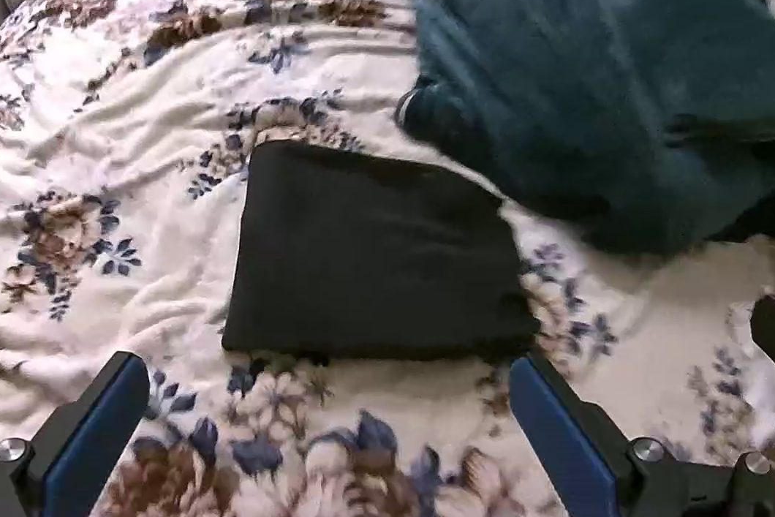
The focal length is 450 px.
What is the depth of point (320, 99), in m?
0.587
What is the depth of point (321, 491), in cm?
34.1
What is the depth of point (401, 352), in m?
0.397
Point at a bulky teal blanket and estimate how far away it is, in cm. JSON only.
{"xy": [615, 72], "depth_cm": 44.3}
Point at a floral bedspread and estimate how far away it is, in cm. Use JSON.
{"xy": [45, 181], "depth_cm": 51.5}
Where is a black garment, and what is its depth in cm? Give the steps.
Location: (374, 254)
Opposite edges: (238, 243), (524, 289)
Apparent size = sqrt((524 - 238)^2 + (289 - 243)^2) = 290 px
Physical size: about 29.3 cm
Depth = focal length * physical size / apparent size = 450 * 29.3 / 290 = 45.5 cm
